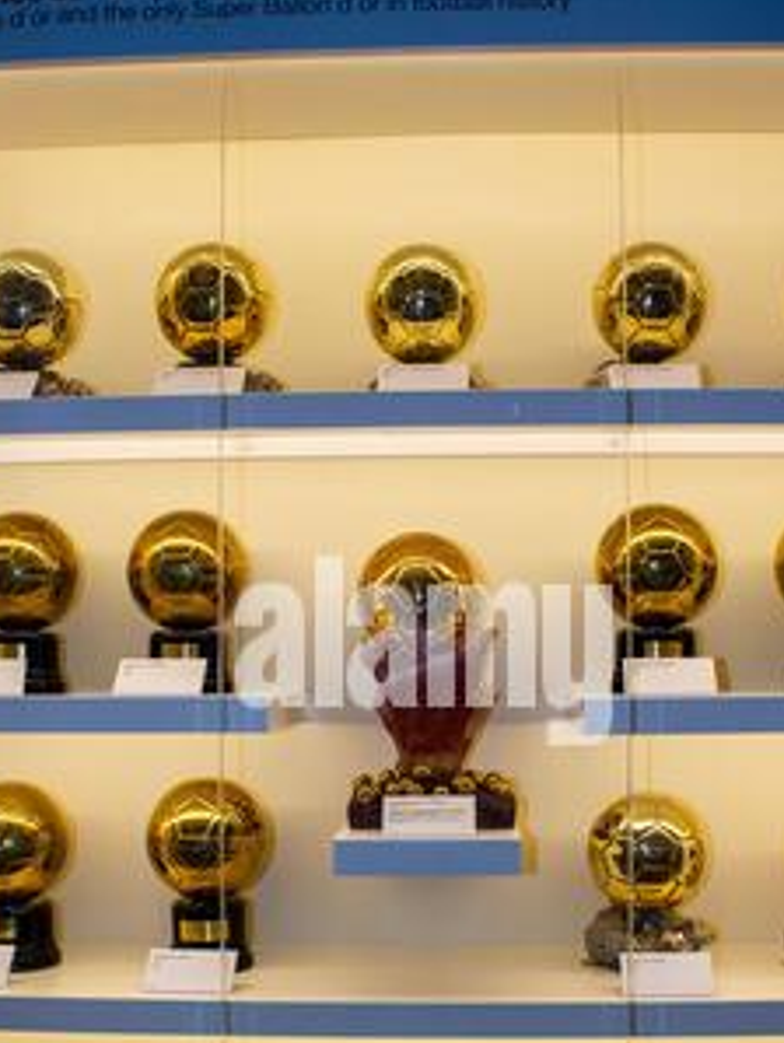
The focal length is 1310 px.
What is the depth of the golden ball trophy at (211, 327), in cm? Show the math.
Endpoints: (216, 244), (216, 391)
Real span ≈ 21.3 cm
Apparent span = 391 - 244 = 147 px
Distance from the camera = focal length · real span / apparent span = 1310 · 21.3 / 147 = 189.8 cm
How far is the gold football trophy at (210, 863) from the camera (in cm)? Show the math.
Endpoints: (236, 782), (238, 971)
Real span ≈ 27.3 cm
Apparent span = √((238 - 236)² + (971 - 782)²) = 189 px
Distance from the camera = focal length · real span / apparent span = 1310 · 27.3 / 189 = 189.2 cm
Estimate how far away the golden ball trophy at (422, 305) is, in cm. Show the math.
Endpoints: (422, 244), (422, 364)
Real span ≈ 17.1 cm
Apparent span = 364 - 244 = 120 px
Distance from the camera = focal length · real span / apparent span = 1310 · 17.1 / 120 = 186.7 cm
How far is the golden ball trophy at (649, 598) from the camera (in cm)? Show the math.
Endpoints: (622, 513), (622, 690)
Real span ≈ 25.2 cm
Apparent span = 690 - 513 = 177 px
Distance from the camera = focal length · real span / apparent span = 1310 · 25.2 / 177 = 186.5 cm
